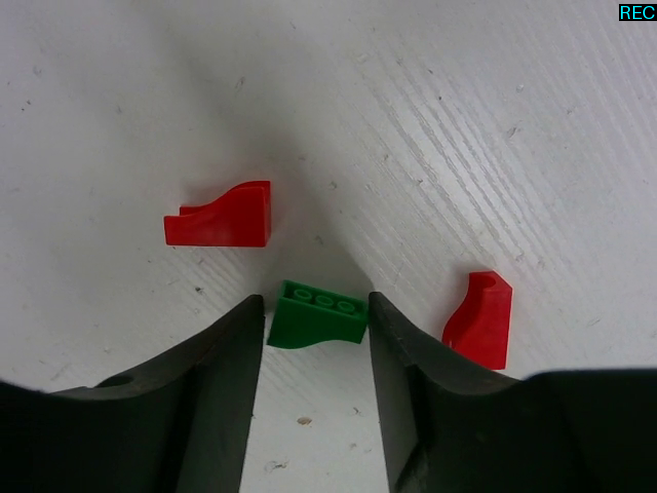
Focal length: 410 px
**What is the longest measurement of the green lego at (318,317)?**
1.3 inches

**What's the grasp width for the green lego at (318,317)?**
0.8 inches

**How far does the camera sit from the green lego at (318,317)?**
5.5 inches

